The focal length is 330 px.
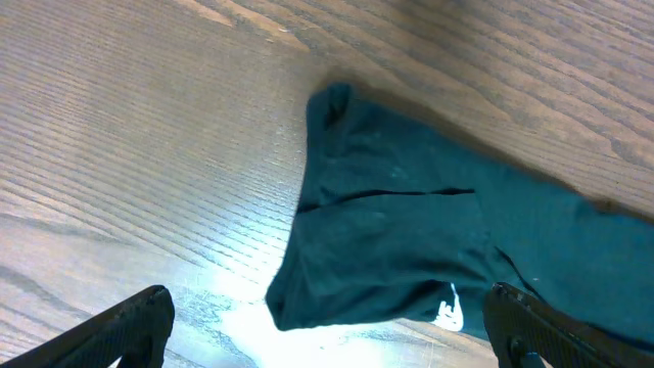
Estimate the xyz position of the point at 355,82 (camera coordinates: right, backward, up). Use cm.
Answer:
(1.8, -24.8, 7.6)

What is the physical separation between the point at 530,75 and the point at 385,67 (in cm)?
11.0

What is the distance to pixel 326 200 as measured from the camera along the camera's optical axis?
25.2 cm

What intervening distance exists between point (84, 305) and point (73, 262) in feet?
0.11

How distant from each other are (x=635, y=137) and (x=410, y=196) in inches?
7.05

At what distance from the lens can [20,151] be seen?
0.25m

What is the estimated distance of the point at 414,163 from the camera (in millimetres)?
247

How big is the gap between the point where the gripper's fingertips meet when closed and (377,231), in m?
0.16

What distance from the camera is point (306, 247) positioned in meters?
0.25

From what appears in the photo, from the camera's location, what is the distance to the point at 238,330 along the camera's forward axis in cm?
25.7

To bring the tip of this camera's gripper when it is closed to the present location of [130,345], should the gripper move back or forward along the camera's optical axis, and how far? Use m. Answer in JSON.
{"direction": "back", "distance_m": 0.019}

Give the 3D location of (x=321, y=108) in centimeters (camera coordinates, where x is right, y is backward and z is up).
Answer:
(-0.7, -24.8, 5.6)

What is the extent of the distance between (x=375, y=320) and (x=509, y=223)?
0.13 m

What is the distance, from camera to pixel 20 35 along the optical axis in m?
0.24

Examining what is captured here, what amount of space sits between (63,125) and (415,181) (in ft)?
0.88

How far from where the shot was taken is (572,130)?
25.1 cm

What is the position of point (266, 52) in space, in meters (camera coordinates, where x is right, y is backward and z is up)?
(-0.048, -0.246, 0.098)

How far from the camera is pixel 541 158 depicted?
0.825 ft

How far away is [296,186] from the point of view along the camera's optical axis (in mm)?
251

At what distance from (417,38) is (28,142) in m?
0.30

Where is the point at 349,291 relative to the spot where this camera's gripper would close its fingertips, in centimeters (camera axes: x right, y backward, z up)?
(1.6, -15.7, -4.8)

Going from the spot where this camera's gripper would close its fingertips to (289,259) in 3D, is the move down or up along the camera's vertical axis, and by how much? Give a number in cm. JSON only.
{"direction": "down", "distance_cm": 2.3}
